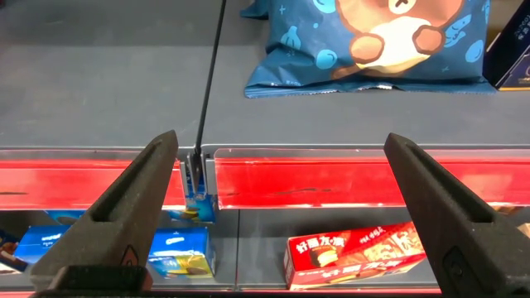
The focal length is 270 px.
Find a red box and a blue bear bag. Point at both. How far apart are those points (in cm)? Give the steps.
Red box: at (337, 257), depth ≈ 44.8 cm
Blue bear bag: at (349, 45), depth ≈ 19.3 cm
Gap across the image ≈ 26.1 cm
Depth gap = 44.8 - 19.3 = 25.5 cm
Distance = √(gap across the image² + depth gap²) = √(26.1² + 25.5²) = 36.5 cm
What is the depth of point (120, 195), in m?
0.082
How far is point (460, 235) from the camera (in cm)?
7.4
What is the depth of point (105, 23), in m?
0.309
